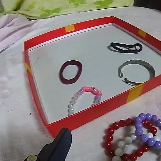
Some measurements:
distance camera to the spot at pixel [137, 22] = 43.9 cm.
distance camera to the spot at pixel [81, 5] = 65.5 cm.
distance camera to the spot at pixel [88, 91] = 21.9 cm.
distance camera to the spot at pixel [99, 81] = 23.2 cm.
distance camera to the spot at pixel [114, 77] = 23.5 cm.
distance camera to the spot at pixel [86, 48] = 31.3 cm.
